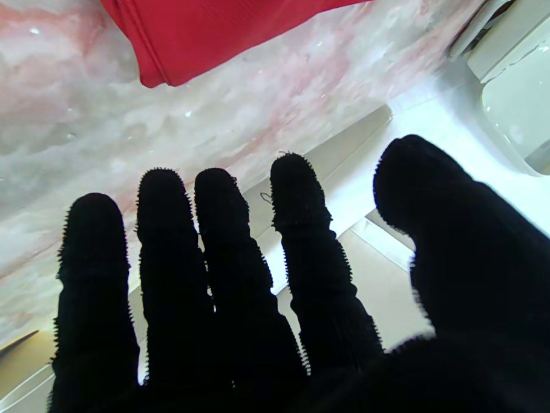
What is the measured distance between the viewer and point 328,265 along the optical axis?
0.107 m

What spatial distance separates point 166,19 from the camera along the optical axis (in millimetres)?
123

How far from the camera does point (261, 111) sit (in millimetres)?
320

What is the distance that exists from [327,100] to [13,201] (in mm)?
336

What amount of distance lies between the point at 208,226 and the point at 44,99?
118 mm

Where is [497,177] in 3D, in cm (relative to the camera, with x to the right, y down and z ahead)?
(40.0, -5.3, 61.9)

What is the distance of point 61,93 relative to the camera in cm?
15.9

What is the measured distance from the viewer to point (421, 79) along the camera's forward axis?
60.9 cm

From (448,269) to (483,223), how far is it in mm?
11

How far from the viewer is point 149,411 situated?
0.065 meters

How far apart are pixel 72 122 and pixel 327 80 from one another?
25.9 centimetres

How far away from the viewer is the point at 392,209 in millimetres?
81

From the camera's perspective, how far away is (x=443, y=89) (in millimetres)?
657

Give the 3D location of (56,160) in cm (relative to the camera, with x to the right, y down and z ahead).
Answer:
(-13.6, -2.9, 19.7)

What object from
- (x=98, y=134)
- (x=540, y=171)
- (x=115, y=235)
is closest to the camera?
(x=115, y=235)

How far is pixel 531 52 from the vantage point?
63.5 centimetres

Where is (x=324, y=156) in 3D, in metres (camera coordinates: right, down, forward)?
(0.079, -0.081, 0.546)

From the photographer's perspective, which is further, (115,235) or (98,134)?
(98,134)

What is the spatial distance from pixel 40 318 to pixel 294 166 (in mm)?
479

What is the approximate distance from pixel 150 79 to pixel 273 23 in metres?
0.066

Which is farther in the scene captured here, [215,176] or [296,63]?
[296,63]

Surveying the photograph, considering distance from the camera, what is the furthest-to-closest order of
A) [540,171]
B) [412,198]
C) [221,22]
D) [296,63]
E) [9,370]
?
[540,171] > [9,370] > [296,63] > [221,22] > [412,198]

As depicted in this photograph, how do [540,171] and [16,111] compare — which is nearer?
[16,111]
